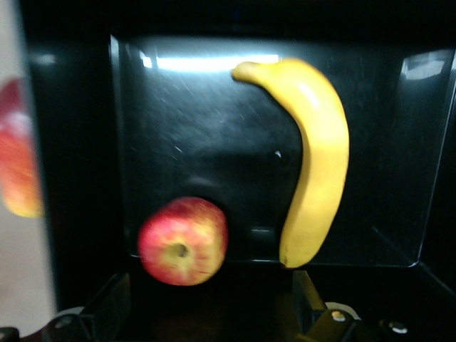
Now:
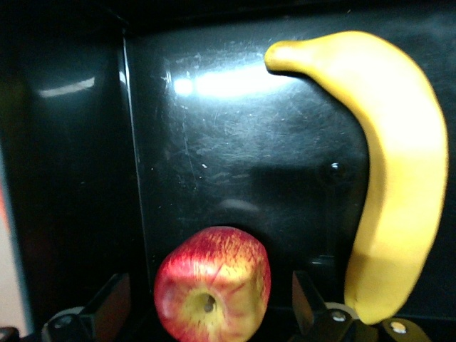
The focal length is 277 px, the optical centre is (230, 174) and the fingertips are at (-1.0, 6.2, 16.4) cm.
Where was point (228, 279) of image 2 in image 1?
[198, 233]
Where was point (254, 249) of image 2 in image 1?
[217, 214]
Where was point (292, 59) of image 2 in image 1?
[253, 74]
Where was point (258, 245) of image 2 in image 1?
[220, 211]
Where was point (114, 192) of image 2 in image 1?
[104, 165]
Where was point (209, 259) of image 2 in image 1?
[184, 219]
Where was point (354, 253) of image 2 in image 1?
[287, 218]
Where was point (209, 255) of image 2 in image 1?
[184, 216]
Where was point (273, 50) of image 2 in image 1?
[237, 64]
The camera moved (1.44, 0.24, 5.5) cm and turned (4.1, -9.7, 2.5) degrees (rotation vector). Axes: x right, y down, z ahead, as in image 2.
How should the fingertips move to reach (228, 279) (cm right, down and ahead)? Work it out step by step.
In image 1: (198, 233)
Lens distortion: small
With the camera's turn undone = (198, 233) rotated by (-4.1, 9.7, -2.5) degrees = (248, 254)
Shift in y = 254 - 279 = -25 px
Pixels from centre = 254 - 174 = 80 px
Depth = (focal length * move down - pixels from centre * move ahead) / shift = (277 * 0.24 - 80 * 5.5) / (-25) = (66.48 - 440) / (-25) = -373.52 / (-25) = 14.9 cm
Right of the camera = (x - centre x) * depth / focal length = (228 - 230) * 14.9 / 277 = -0.1 cm
Down from the camera = (y - centre y) * depth / focal length = (279 - 174) * 14.9 / 277 = 5.6 cm
From the fingertips = (right, down, depth) - fingertips = (-0.1, 5.6, 14.9) - (-1.0, 6.2, 16.4) = (0.9, -0.6, -1.5) cm
Between the fingers? yes
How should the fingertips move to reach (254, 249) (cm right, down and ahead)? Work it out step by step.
In image 1: (217, 214)
Lens distortion: small
With the camera's turn undone = (217, 214) rotated by (-4.1, 9.7, -2.5) degrees = (266, 234)
Shift in y = 234 - 249 = -15 px
Pixels from centre = 234 - 174 = 60 px
Depth = (focal length * move down - pixels from centre * move ahead) / shift = (277 * 0.24 - 60 * 5.5) / (-15) = (66.48 - 330) / (-15) = -263.52 / (-15) = 17.6 cm
Right of the camera = (x - centre x) * depth / focal length = (254 - 230) * 17.6 / 277 = 1.5 cm
Down from the camera = (y - centre y) * depth / focal length = (249 - 174) * 17.6 / 277 = 4.8 cm
From the fingertips = (right, down, depth) - fingertips = (1.5, 4.8, 17.6) - (-1.0, 6.2, 16.4) = (2.5, -1.4, 1.2) cm
Between the fingers? maybe
